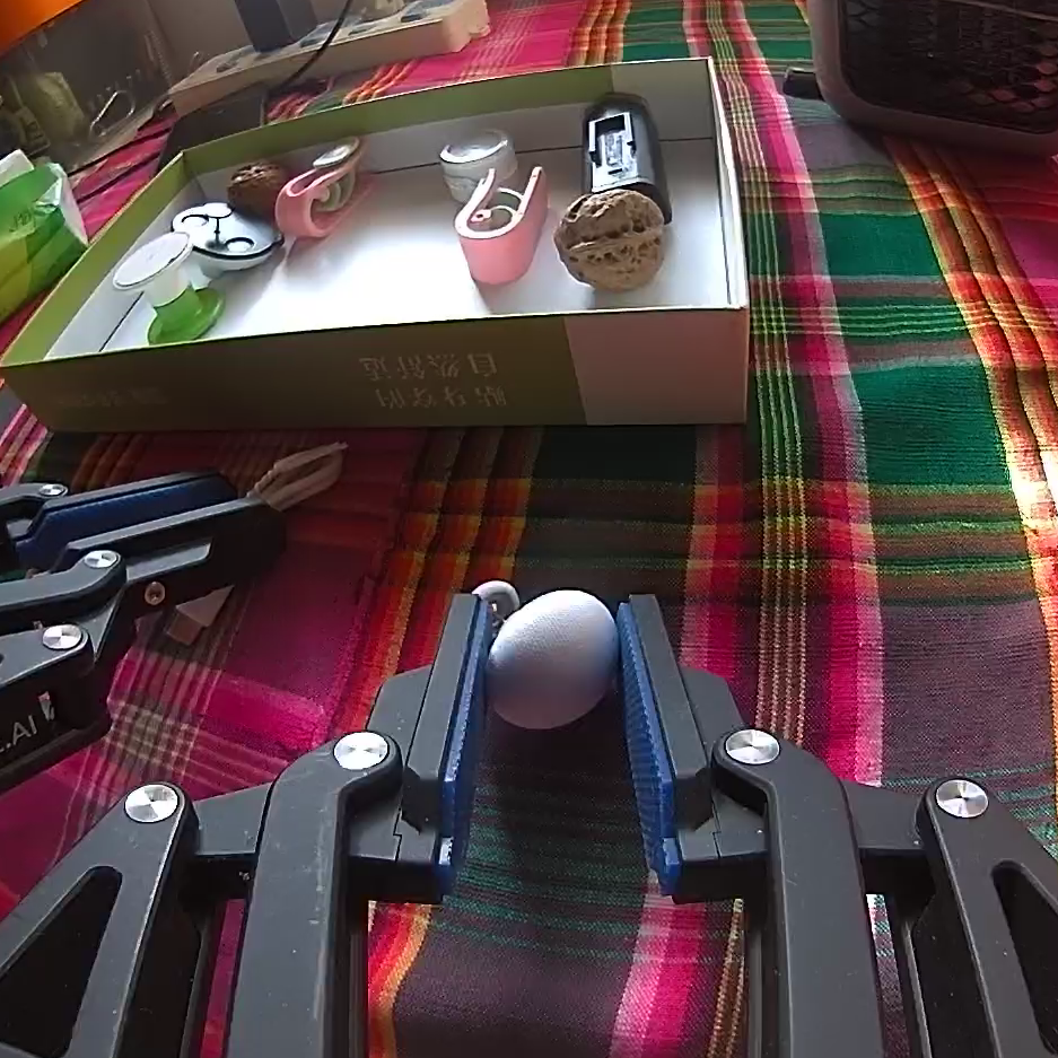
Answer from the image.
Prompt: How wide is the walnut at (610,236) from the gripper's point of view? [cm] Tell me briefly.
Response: The walnut at (610,236): about 3.0 cm.

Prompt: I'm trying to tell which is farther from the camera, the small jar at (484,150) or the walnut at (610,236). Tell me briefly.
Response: The small jar is farther.

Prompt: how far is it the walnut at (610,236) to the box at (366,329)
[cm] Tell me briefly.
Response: Estimated: 7.0 cm.

